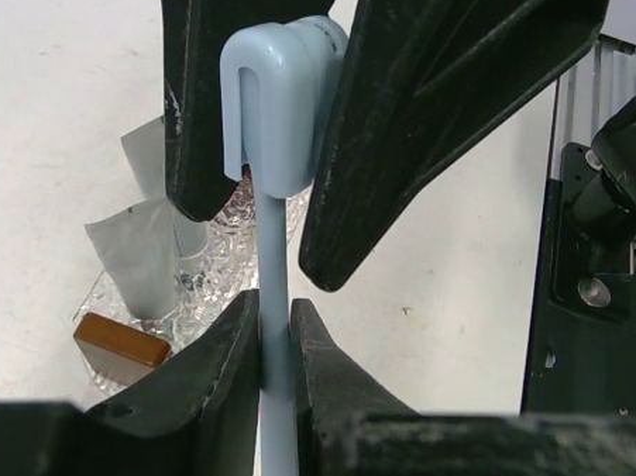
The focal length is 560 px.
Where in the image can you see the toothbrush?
[277,240]

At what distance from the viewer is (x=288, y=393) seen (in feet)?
0.433

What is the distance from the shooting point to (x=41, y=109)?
1.714 feet

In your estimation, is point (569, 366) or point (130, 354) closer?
point (130, 354)

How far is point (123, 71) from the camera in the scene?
22.21 inches

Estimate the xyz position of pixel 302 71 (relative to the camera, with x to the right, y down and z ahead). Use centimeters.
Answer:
(-0.2, -2.6, 8.8)

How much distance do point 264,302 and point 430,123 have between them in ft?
0.169

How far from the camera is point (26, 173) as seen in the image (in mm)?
482

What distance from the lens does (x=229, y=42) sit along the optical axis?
0.295 feet

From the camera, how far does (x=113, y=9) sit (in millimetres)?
609

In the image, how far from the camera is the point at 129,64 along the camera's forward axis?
57.0cm

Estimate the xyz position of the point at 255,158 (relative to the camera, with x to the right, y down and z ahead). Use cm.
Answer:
(-1.1, -1.4, 9.9)

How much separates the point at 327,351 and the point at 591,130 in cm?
61.9

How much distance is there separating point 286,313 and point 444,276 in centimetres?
39.0

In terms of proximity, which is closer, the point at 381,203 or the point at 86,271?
the point at 381,203

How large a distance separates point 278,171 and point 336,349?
35 mm

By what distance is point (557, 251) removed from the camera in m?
0.517

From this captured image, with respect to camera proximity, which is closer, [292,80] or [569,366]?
[292,80]
